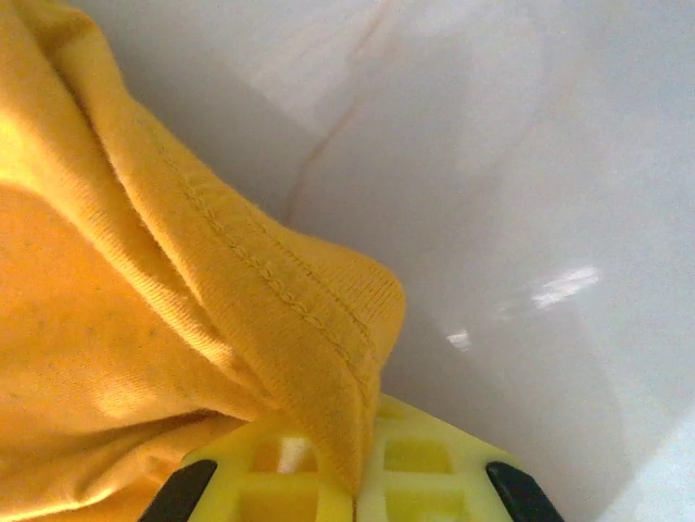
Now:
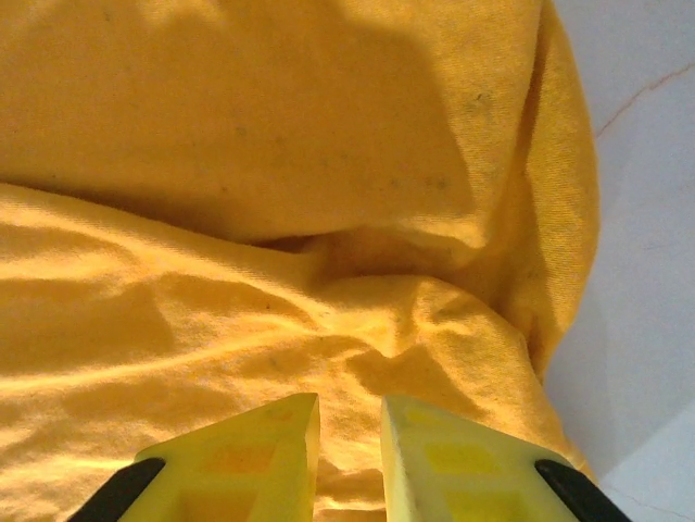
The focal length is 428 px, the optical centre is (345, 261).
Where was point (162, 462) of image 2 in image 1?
on the gripper
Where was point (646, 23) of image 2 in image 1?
[269, 93]
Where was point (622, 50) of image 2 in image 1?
[261, 130]
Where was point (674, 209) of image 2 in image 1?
[431, 277]
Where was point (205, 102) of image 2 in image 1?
out of view
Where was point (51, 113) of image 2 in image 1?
out of view
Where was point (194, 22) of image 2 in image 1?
out of view
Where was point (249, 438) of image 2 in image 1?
on the gripper
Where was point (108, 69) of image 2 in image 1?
out of view
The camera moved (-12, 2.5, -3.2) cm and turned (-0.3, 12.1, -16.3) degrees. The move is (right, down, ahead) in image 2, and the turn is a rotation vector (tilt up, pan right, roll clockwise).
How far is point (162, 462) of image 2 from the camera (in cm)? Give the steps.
Same point in image 1: it moves with the camera, so can't triangulate
Depth ≈ 6.3 cm
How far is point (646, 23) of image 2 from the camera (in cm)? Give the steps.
Same point in image 1: (269, 93)
Lens distortion: small
Corrected for the turn = (269, 93) rotated by (0.3, -12.1, 16.3) degrees = (227, 53)
Disparity in x = 227 − 646 = -419 px
Pixels from centre = 227 − 345 = -118 px
Depth = (focal length × move right − pixels from centre × move ahead) / disparity = (428 × (-12) − (-118) × (-3.2)) / (-419) = (-5136 − 377.6) / (-419) = -5513.6 / (-419) = 13.2 cm
